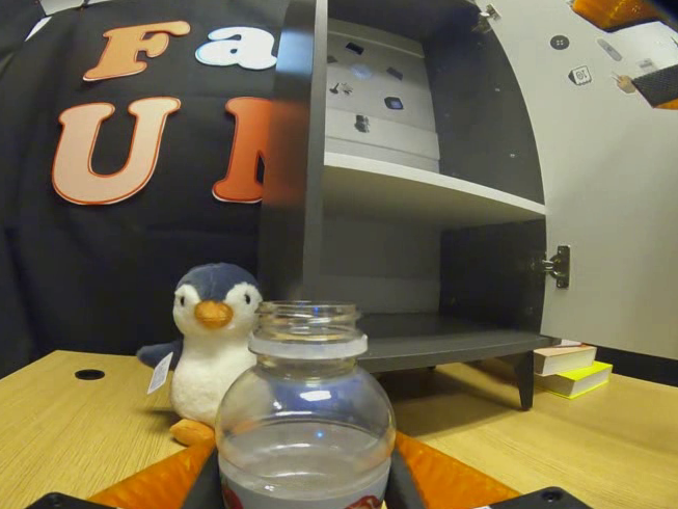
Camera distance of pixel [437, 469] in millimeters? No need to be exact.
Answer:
93 millimetres.
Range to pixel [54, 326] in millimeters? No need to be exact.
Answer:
521 millimetres.
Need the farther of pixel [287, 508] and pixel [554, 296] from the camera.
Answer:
Pixel [554, 296].
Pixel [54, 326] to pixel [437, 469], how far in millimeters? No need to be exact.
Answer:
799 millimetres.
